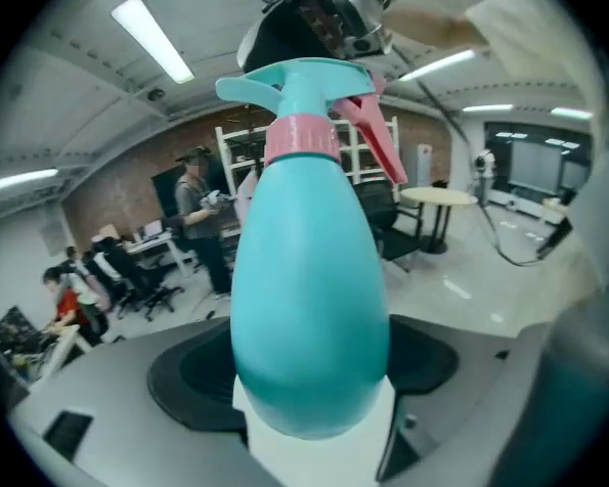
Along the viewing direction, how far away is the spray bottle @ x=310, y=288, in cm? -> ~5.6 centimetres
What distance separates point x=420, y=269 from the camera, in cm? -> ~158.9 centimetres
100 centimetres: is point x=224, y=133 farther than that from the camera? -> yes
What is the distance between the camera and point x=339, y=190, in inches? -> ~2.8 inches
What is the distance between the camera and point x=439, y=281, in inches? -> ~53.2 inches
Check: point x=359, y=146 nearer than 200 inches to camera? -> yes
